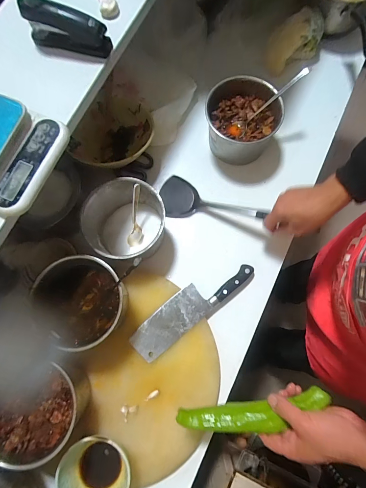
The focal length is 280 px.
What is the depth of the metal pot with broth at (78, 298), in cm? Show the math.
Edge pixels: (57, 260), (103, 341)
Real size ≈ 17.3 cm
Apparent size = √((103 - 57)² + (341 - 260)²) = 93 px
Distance = focal length · real size / apparent size = 280 · 17.3 / 93 = 52.1 cm
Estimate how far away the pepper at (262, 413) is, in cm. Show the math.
Edge pixels: (180, 426), (331, 400)
Real size ≈ 23.8 cm
Apparent size = √((331 - 180)² + (426 - 400)²) = 153 px
Distance = focal length · real size / apparent size = 280 · 23.8 / 153 = 43.6 cm
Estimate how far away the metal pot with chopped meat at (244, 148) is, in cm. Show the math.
Edge pixels: (243, 75), (243, 165)
Real size ≈ 19.6 cm
Apparent size = 165 - 75 = 90 px
Distance = focal length · real size / apparent size = 280 · 19.6 / 90 = 61.0 cm
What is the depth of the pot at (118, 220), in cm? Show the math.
Edge pixels: (79, 218), (165, 218)
Real size ≈ 17.4 cm
Apparent size = 165 - 79 = 86 px
Distance = focal length · real size / apparent size = 280 · 17.4 / 86 = 56.7 cm
